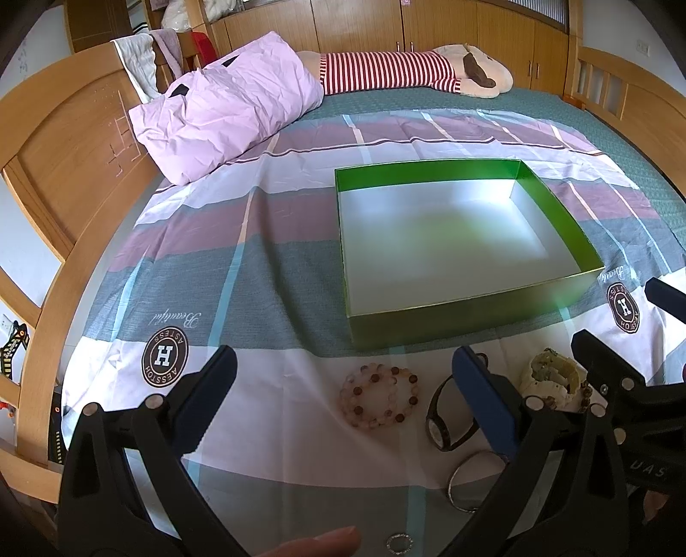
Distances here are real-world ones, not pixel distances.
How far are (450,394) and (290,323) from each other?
0.552 ft

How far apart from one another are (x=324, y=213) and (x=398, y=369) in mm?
242

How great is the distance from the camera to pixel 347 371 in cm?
23.3

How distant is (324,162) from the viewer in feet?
1.542

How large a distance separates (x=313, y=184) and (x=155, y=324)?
330 mm

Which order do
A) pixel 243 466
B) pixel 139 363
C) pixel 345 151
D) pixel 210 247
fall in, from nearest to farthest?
pixel 243 466 → pixel 139 363 → pixel 210 247 → pixel 345 151

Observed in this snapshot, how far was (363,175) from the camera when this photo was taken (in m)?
0.319

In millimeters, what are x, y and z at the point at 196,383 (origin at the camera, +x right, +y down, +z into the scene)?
(-50, 38, 75)

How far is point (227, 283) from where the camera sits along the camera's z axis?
1.040 ft

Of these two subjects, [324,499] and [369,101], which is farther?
[369,101]

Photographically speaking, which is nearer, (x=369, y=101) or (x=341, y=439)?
(x=341, y=439)

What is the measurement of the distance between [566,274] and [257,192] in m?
0.474

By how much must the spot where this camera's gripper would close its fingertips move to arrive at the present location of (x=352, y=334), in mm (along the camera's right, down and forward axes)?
(8, 16, 83)

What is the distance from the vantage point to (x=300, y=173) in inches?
18.00

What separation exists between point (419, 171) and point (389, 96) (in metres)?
0.634

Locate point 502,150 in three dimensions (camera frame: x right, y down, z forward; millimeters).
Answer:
(347, -267, 451)

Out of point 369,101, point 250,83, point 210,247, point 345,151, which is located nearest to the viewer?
point 210,247

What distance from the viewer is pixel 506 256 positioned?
28.5cm

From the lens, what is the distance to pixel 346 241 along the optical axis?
33.2cm

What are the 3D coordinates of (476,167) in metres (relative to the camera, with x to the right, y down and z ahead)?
(0.184, -0.146, 0.309)

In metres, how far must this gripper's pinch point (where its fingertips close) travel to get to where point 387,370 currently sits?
0.119

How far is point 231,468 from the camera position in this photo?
0.179 meters

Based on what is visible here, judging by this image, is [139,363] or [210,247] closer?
[139,363]

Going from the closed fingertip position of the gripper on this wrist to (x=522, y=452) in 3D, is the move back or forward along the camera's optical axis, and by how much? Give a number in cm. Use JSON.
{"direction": "back", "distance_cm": 8.7}

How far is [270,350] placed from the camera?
0.255m

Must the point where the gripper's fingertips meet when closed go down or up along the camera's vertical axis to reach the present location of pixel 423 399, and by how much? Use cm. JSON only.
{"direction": "down", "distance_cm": 7.7}

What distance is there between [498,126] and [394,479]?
2.523 ft
